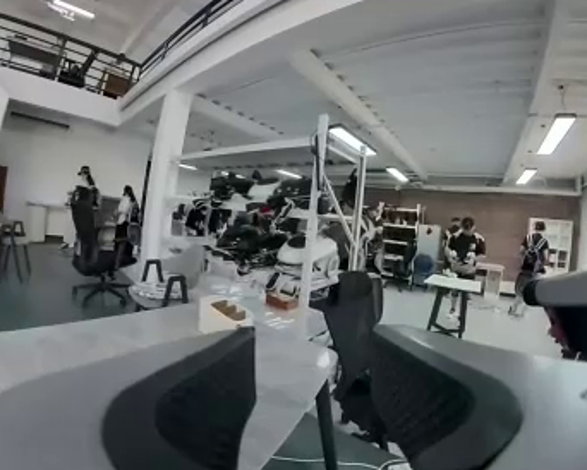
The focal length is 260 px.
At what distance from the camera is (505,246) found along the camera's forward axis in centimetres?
476.5

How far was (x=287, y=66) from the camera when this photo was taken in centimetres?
235.1

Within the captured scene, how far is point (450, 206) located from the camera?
18.031 feet

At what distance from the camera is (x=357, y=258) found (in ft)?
6.240

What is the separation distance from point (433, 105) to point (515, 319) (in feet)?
12.295

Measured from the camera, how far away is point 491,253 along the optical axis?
4964 mm

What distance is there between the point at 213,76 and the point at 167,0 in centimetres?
382.0

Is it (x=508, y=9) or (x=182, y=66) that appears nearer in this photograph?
(x=508, y=9)

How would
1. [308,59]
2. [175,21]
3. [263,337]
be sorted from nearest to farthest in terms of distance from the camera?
[263,337] < [308,59] < [175,21]

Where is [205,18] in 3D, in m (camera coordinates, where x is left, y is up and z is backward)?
(1.222, 2.770, -2.623)

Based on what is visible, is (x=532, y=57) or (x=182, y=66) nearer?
(x=532, y=57)

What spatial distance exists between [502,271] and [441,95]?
460.4 centimetres

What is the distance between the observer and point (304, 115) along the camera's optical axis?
363.3 centimetres

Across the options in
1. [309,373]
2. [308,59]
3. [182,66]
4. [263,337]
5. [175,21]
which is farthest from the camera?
[175,21]

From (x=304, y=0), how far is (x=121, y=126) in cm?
440.1

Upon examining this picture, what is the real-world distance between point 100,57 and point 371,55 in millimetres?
5426

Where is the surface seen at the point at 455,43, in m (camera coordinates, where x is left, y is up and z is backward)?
(-1.314, 1.550, -1.532)

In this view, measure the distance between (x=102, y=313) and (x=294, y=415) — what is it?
2634mm

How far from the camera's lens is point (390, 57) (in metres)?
1.928

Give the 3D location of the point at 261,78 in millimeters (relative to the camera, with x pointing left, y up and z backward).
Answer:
(396, 1799, -2662)

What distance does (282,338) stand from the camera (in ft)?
2.744

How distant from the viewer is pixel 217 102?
137.26 inches

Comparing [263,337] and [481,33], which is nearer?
[263,337]
